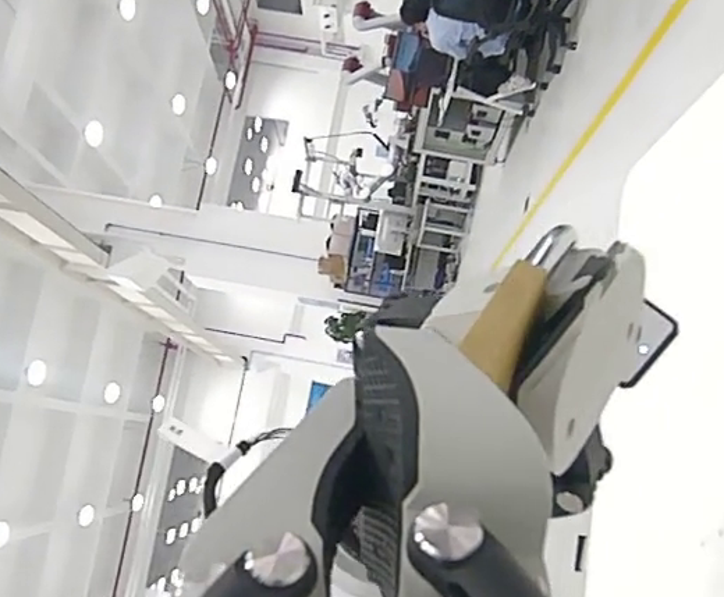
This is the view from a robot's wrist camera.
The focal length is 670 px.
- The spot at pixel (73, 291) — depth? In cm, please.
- Depth: 480.4 centimeters.
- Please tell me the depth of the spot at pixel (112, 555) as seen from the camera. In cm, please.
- 542.1 centimeters or so.
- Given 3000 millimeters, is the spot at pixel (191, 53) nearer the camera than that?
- no
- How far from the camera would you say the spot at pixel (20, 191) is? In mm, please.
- Depth: 3402 millimeters.
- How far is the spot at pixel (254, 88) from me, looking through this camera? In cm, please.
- Depth: 638.8 centimeters.
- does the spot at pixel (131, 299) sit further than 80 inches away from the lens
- yes
